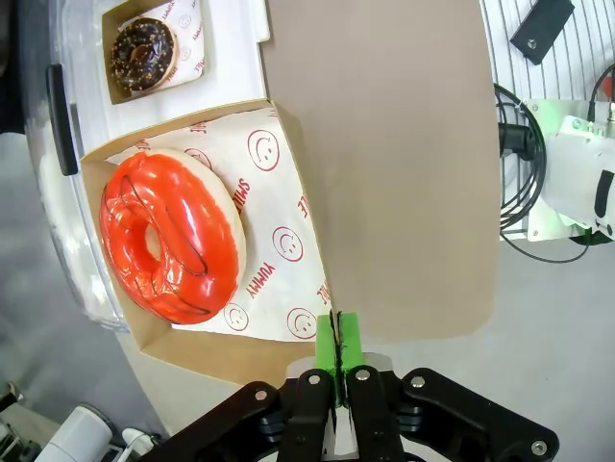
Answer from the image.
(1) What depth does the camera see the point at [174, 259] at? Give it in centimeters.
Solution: 15.4 cm
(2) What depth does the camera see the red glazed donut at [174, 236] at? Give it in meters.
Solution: 0.148 m
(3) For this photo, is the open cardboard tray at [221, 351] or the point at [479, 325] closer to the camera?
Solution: the open cardboard tray at [221, 351]
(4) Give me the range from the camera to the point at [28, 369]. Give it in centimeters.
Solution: 227.2 cm
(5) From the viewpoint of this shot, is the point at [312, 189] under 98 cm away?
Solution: yes
